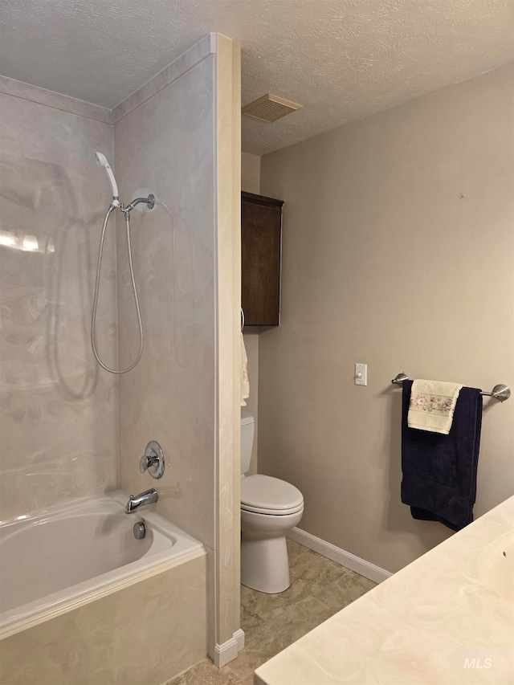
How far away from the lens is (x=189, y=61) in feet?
6.42

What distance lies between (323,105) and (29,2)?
1.34 m

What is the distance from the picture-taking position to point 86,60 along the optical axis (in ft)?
6.58

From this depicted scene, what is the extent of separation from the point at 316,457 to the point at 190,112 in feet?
6.39

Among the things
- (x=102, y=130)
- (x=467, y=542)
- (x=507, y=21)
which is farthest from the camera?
(x=102, y=130)

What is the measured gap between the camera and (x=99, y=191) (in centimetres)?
249

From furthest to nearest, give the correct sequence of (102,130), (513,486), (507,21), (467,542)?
(102,130), (513,486), (507,21), (467,542)

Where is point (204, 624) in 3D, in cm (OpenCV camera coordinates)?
(-22, 116, 201)

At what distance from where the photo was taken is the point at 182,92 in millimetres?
2021

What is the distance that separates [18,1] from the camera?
1.62 metres

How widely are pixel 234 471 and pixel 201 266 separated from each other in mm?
856

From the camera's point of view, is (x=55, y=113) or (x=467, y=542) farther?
(x=55, y=113)

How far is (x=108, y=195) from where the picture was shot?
251 centimetres

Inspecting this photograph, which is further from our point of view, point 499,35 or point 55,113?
point 55,113

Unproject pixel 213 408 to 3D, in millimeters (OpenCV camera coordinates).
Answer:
(-176, 264, 1956)

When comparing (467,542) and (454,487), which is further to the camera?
(454,487)

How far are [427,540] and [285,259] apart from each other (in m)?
1.74

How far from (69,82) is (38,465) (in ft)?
5.86

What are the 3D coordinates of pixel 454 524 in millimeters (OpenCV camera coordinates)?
(867, 801, 2145)

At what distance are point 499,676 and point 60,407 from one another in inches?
83.7

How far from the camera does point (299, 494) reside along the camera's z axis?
102 inches

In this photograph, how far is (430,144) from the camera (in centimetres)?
227

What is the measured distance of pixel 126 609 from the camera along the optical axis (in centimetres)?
176
